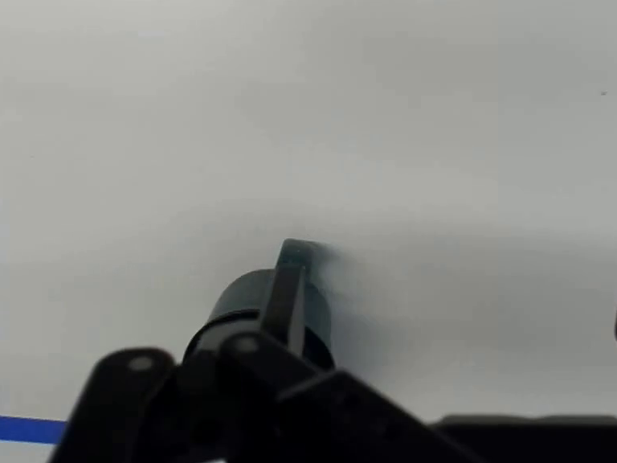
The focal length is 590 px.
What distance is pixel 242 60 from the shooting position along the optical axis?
42.6 centimetres

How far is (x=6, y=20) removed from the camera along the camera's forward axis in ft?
1.399

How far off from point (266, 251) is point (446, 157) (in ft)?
0.519

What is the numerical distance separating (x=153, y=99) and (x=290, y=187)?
0.119 meters

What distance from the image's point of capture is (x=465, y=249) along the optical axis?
46.1cm

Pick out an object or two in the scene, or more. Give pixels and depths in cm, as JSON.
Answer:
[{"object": "mug", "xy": [243, 292], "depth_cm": 43.5}]

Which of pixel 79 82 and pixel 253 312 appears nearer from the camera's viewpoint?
pixel 253 312

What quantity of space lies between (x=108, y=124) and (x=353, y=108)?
0.181 metres

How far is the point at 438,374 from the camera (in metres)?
0.497

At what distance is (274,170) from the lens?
44.9 centimetres

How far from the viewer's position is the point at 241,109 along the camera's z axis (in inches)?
17.18

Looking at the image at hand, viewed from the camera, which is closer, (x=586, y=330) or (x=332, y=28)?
(x=332, y=28)

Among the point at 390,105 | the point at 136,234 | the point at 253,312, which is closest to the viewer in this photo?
the point at 253,312

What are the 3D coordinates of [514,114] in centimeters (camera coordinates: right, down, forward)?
(15.3, -8.7, 42.7)

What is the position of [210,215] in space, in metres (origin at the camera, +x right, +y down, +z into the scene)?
(-0.076, -0.012, 0.462)

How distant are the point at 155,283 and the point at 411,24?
28.0cm

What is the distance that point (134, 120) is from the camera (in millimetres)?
443

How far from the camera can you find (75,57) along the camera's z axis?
43.1 cm
